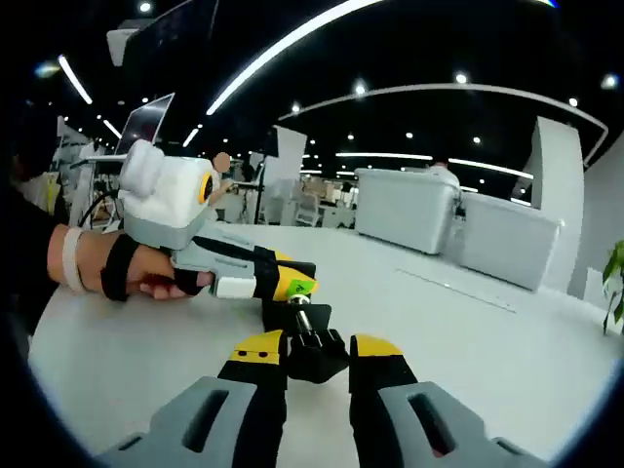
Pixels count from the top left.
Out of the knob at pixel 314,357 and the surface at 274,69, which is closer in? knob at pixel 314,357
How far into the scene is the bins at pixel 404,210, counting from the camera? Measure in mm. 720
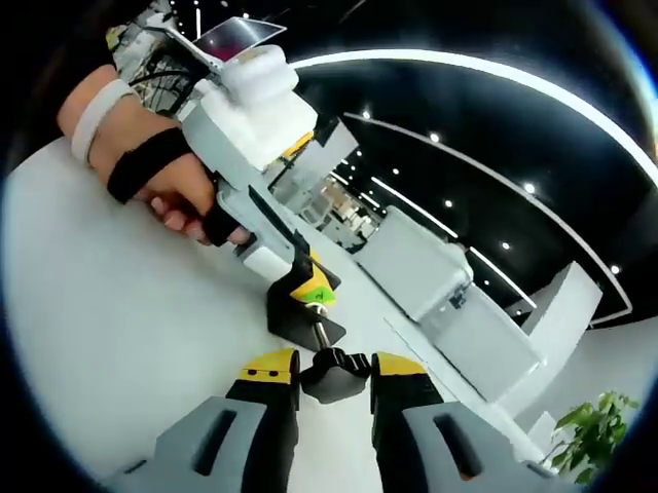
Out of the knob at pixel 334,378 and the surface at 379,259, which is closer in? knob at pixel 334,378
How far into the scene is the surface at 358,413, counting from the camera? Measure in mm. 127
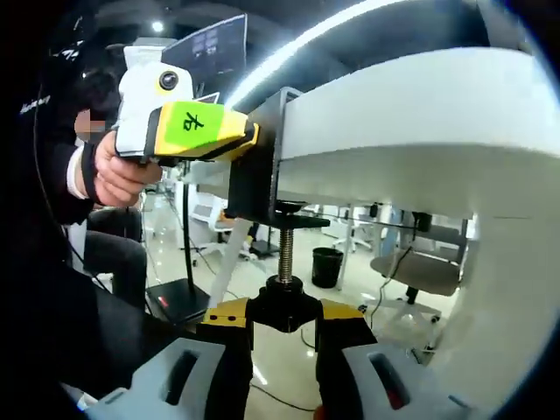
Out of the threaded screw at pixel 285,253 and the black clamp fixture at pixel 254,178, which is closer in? black clamp fixture
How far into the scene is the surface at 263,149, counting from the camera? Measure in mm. 72
